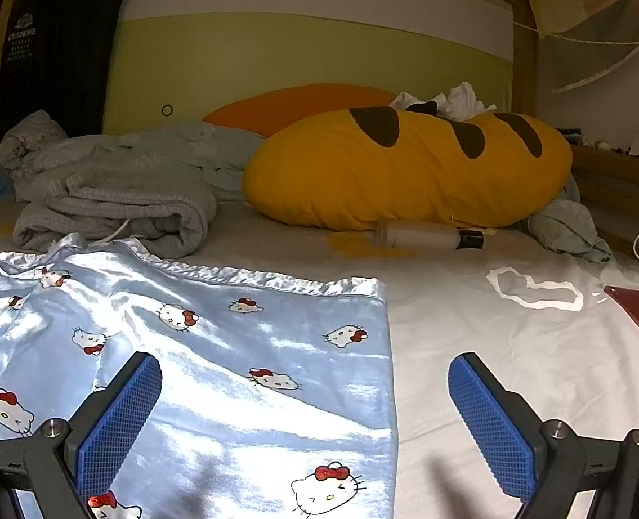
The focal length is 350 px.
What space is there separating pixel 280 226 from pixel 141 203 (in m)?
0.221

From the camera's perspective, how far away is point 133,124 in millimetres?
961

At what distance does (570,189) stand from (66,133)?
64.66 inches

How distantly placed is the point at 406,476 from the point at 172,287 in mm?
220

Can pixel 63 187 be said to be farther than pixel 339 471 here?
Yes

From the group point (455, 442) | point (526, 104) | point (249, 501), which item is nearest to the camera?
point (249, 501)

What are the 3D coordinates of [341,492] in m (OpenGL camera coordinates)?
(0.011, -0.103, -0.129)

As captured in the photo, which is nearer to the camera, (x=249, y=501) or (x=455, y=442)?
(x=249, y=501)

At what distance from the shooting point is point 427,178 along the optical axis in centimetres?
53.8

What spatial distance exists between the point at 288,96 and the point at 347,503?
1.005 meters

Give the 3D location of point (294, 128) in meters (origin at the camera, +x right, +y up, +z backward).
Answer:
(-0.040, 0.214, -0.542)

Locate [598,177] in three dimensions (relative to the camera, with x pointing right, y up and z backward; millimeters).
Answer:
(851, 242, -781)

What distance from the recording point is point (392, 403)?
19.2cm

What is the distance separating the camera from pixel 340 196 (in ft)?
1.677

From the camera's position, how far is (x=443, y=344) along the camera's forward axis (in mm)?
259

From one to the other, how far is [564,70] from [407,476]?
4.272 feet

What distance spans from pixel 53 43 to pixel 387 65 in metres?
1.147

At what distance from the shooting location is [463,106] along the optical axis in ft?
2.354

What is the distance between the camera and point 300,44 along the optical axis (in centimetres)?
95.8

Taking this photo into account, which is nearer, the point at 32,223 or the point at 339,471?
the point at 339,471

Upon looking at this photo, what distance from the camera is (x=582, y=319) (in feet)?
0.963

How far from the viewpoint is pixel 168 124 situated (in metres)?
0.984

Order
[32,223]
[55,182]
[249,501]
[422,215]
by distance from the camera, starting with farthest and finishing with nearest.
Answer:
[422,215] → [55,182] → [32,223] → [249,501]
